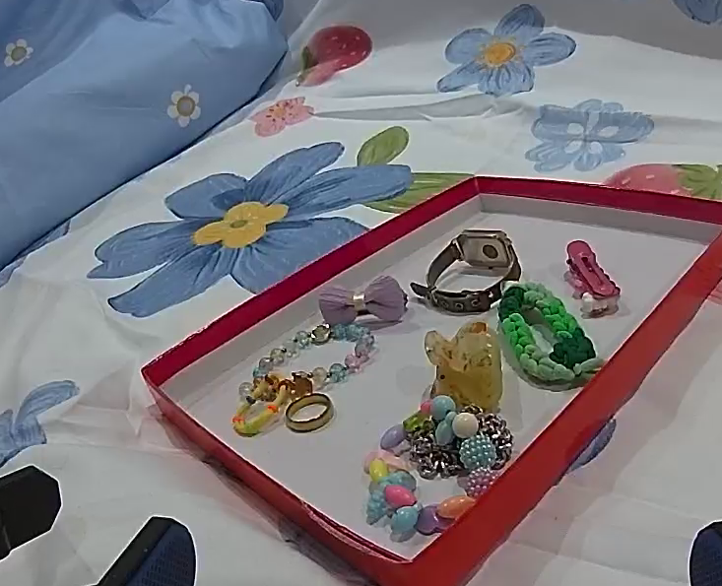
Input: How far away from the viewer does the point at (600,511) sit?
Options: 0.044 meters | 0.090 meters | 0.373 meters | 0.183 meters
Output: 0.183 meters
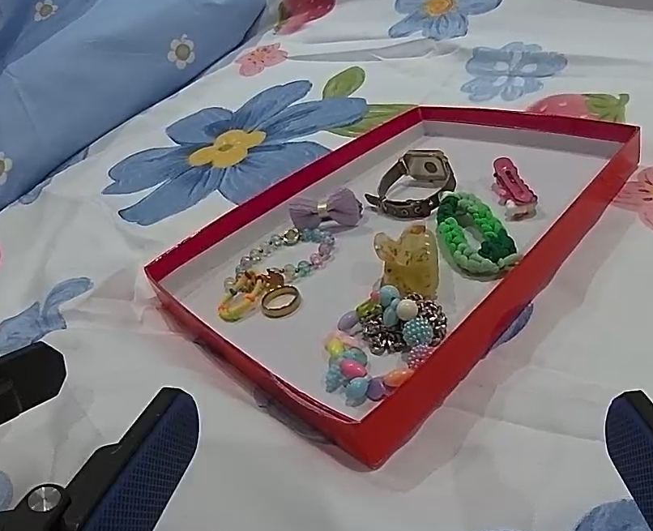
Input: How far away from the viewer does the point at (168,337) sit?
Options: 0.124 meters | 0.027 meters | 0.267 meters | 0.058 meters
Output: 0.267 meters
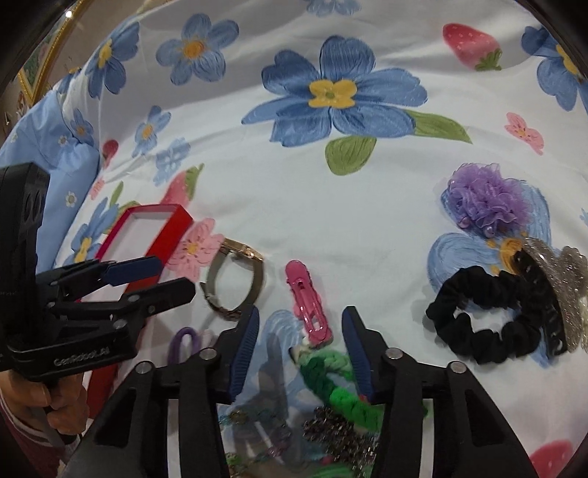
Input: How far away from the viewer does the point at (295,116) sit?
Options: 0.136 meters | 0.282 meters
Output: 0.282 meters
